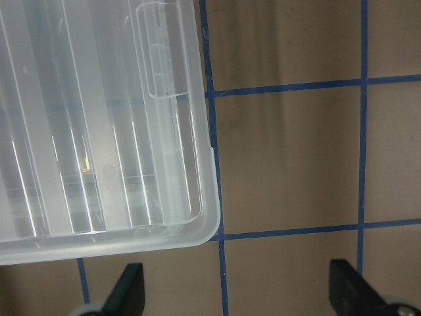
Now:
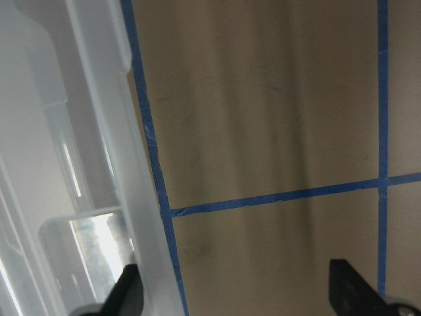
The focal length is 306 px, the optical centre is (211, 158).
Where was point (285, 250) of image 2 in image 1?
[292, 129]
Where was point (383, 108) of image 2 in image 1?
[364, 26]
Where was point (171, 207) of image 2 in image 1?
[214, 89]
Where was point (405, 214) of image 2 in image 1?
[380, 108]
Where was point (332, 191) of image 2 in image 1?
[327, 86]
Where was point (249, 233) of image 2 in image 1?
[267, 113]
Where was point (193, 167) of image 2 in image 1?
[232, 60]
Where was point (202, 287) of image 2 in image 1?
[231, 154]
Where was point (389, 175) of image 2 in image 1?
[368, 76]
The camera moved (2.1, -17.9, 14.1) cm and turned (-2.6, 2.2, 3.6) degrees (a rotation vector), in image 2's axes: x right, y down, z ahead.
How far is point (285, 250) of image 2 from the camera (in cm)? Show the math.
Match in image 1: (292, 129)
Lens distortion: small
Corrected for the turn = (292, 129) rotated by (2.6, -2.2, -3.6) degrees = (278, 111)
Shift in y = 111 - 250 = -139 px
Pixels from centre = 111 - 158 = -47 px
Depth = (focal length · move down - pixels from centre · move ahead) / shift = (306 · (-17.9) - (-47) · 14.1) / (-139) = (-5477.4 - (-662.7)) / (-139) = -4814.7 / (-139) = 34.6 cm
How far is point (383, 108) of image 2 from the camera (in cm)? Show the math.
Match in image 1: (364, 26)
Lens distortion: small
Corrected for the turn = (364, 26) rotated by (2.6, -2.2, -3.6) degrees = (344, 3)
Shift in y = 3 - 108 = -105 px
Pixels from centre = 3 - 158 = -155 px
Depth = (focal length · move down - pixels from centre · move ahead) / shift = (306 · (-17.9) - (-155) · 14.1) / (-105) = (-5477.4 - (-2185.5)) / (-105) = -3291.9 / (-105) = 31.4 cm
